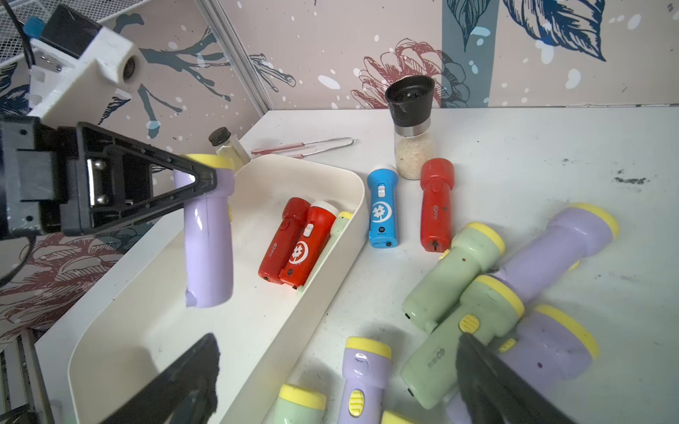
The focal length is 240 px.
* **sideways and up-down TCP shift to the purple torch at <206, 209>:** 4.1 inches left and 0.2 inches up
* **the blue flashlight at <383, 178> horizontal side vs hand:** Right
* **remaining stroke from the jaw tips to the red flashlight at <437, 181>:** 9.3 inches
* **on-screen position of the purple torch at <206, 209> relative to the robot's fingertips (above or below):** Above
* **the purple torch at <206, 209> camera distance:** 7.3 inches
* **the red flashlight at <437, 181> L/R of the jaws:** Right
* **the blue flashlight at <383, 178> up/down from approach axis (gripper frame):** 1.2 inches down
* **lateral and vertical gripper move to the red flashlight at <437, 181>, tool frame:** 5.1 inches right and 0.9 inches down
